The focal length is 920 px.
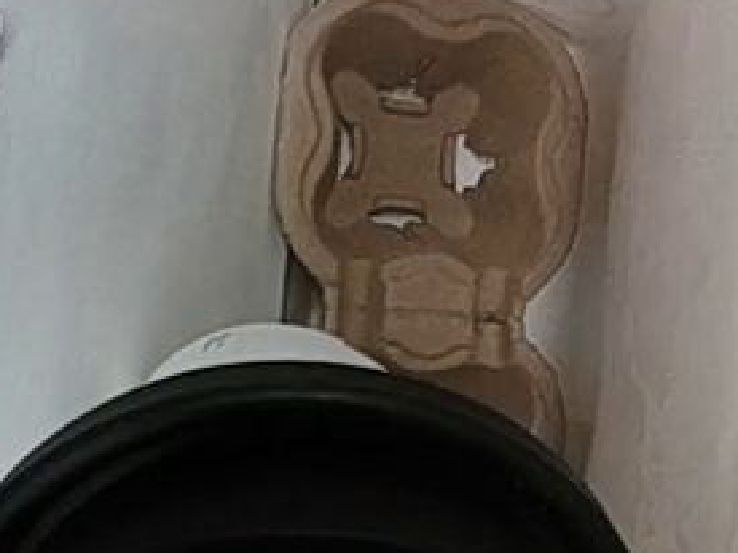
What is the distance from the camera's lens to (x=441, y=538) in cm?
8.0

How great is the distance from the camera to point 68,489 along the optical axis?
3.52 inches

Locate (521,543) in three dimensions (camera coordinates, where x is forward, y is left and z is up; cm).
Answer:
(8.7, -1.5, -2.6)

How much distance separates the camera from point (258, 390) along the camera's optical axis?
90 mm

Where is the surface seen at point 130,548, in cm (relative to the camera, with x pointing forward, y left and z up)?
(7.8, 2.1, -2.4)

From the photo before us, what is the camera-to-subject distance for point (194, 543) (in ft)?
0.250

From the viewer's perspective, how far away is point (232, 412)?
0.089 metres

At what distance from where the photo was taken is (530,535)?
0.295 feet

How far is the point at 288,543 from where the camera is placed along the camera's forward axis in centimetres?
7.7

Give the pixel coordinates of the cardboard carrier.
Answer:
(433, 189)

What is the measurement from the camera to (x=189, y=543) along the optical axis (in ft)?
0.250
